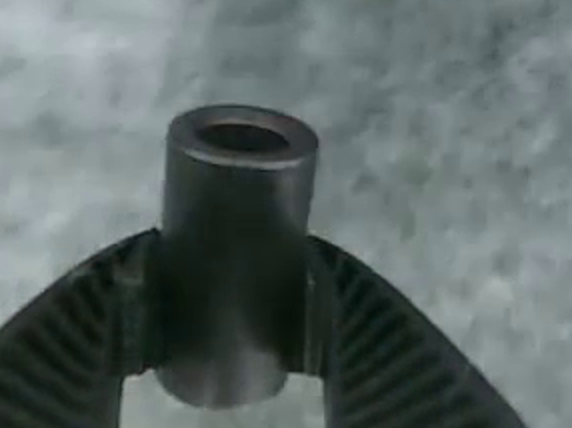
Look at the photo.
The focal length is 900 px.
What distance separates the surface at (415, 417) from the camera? That's 9.6 centimeters.
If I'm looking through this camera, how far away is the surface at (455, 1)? Close to 13.0 centimeters.
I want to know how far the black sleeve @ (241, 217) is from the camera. About 10.9 centimeters.
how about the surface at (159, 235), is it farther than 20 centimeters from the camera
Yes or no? No
